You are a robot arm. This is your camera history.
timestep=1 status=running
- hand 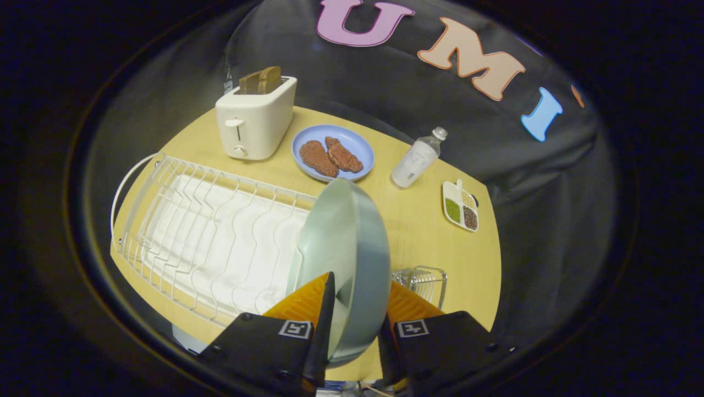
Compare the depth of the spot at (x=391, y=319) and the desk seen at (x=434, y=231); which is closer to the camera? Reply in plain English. The spot at (x=391, y=319) is nearer.
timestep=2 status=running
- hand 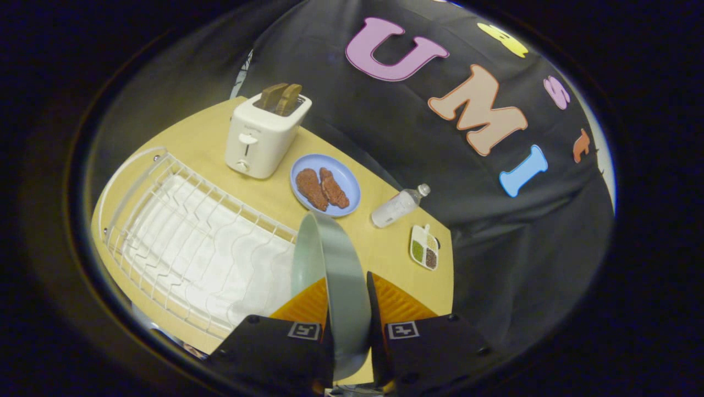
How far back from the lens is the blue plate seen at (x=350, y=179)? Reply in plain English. Looks like 508 mm.
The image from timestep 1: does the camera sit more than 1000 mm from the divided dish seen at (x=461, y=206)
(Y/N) N
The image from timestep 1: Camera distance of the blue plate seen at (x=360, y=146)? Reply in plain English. 441 mm from the camera.
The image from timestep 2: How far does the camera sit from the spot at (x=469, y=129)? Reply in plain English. The camera is 488 mm from the spot at (x=469, y=129).
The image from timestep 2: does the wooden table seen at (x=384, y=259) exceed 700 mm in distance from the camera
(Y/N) N
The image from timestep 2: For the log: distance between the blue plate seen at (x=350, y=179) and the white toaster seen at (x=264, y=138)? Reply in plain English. 285 mm
